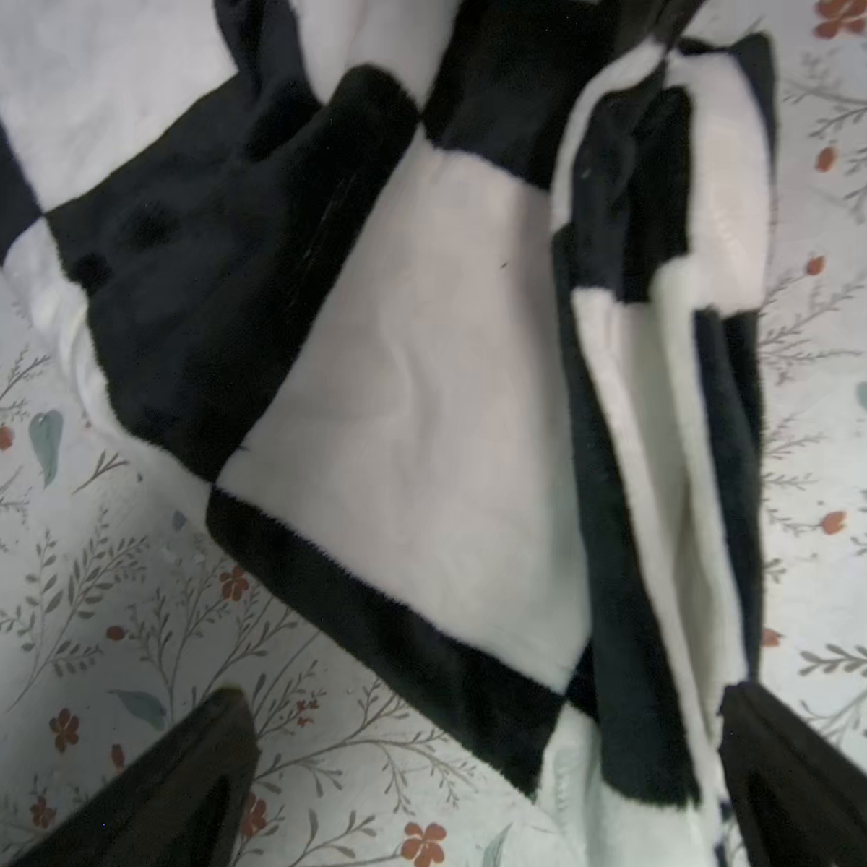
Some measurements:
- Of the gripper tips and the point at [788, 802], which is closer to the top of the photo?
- The gripper tips
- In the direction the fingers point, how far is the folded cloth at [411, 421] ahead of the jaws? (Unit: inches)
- 4.4in
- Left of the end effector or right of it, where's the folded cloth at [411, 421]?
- Left
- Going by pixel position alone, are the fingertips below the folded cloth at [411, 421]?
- Yes
